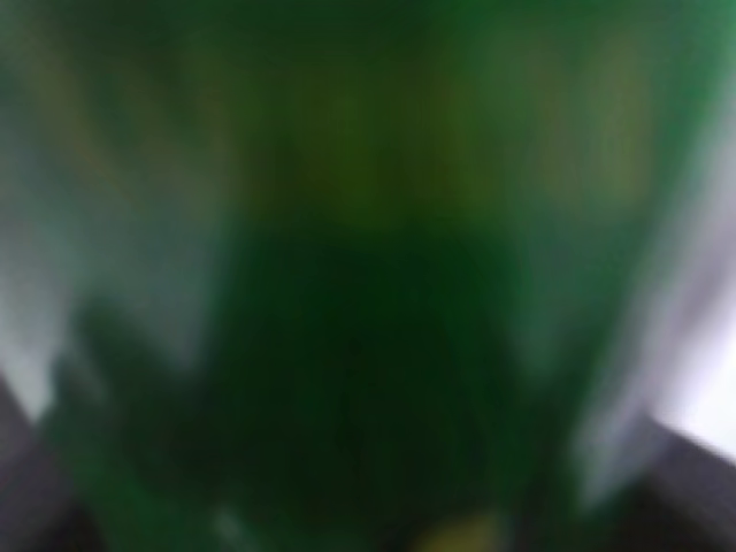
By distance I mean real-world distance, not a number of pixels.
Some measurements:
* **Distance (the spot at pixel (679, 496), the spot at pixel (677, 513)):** 0.3 centimeters
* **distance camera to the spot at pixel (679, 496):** 6.6 centimeters
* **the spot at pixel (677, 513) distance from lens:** 6.3 centimeters
